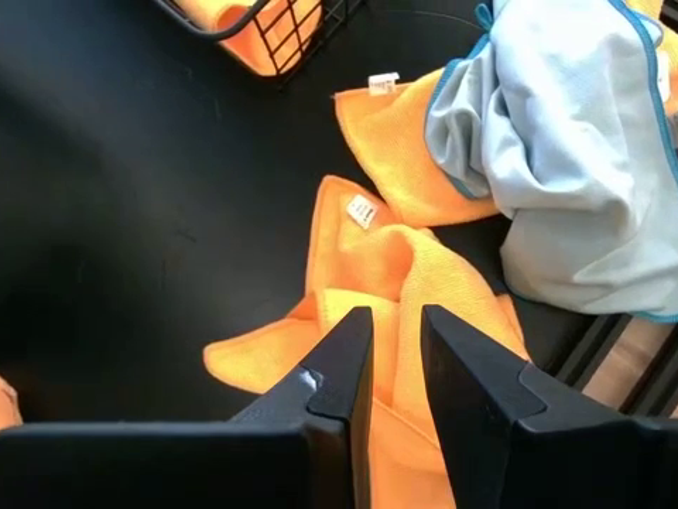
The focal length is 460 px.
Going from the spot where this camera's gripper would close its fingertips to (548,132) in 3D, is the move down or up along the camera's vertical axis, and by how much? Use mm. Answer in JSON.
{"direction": "up", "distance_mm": 89}

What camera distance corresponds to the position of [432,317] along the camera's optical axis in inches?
3.84

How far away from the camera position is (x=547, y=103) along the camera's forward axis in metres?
0.26

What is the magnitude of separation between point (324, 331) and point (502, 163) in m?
0.15

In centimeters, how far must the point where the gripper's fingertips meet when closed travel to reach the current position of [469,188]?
23.7

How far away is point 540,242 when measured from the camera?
0.912ft

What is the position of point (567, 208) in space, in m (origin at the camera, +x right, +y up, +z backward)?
(0.129, 0.026, -0.253)

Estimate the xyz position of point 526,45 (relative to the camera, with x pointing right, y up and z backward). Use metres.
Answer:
(0.121, 0.135, -0.289)

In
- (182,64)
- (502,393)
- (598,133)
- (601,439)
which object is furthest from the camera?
(182,64)

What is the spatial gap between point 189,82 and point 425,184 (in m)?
0.21

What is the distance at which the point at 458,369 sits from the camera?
78mm

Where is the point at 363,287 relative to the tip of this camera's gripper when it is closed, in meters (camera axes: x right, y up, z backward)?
(0.000, -0.004, -0.202)

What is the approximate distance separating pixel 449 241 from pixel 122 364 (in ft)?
0.88

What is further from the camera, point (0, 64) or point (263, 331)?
point (0, 64)

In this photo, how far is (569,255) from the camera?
268mm

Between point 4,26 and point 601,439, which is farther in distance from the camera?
point 4,26

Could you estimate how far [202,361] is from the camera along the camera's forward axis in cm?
35.3

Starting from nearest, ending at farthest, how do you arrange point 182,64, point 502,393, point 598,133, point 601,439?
1. point 601,439
2. point 502,393
3. point 598,133
4. point 182,64

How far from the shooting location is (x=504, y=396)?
0.208 ft

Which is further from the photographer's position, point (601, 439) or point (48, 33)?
point (48, 33)

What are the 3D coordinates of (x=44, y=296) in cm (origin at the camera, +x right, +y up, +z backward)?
(-23.4, -3.3, -37.7)

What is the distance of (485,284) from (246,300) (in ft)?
0.58

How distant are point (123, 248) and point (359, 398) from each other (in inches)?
13.91

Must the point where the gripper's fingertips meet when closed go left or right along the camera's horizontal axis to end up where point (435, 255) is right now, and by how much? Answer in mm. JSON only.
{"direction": "right", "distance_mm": 45}

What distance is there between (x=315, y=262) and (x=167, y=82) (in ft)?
0.66

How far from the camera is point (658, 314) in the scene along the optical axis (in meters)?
0.30

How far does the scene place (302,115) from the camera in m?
0.37
